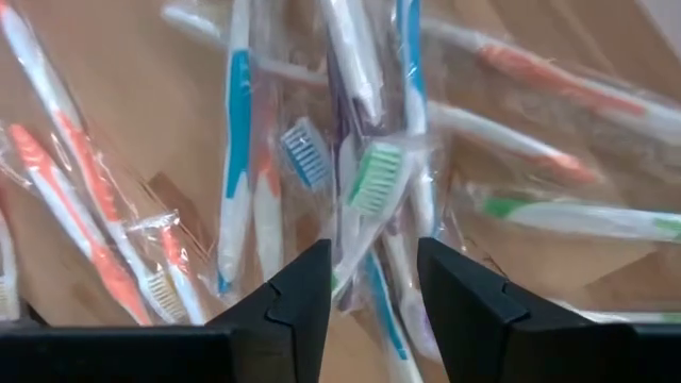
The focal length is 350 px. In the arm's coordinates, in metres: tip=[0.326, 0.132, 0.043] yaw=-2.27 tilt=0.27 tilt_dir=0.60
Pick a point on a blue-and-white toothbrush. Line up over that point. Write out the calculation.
Blue-and-white toothbrush: at (235, 211)
Going straight down, the gripper lands at: (389, 227)
Gap right in the image ≈ -0.070 m
Gap up in the image ≈ -0.004 m
Image right, in the arm's axes = (cos(yaw), sin(yaw)) = (cos(-2.27), sin(-2.27)) = (-0.644, -0.765)
Image up, in the arm's axes = (-sin(yaw), cos(yaw)) = (0.765, -0.644)
Move = gap right × image right + gap up × image up = -0.070 × (-0.644, -0.765) + (-0.004) × (0.765, -0.644) = (0.042, 0.056) m
Goal = tip + move = (0.326, 0.132) + (0.042, 0.056) = (0.368, 0.188) m
Length of the move = √(0.042² + 0.056²) = 0.070 m
Lined up before moving (within 0.02 m)? 0.070 ≥ 0.02, so no
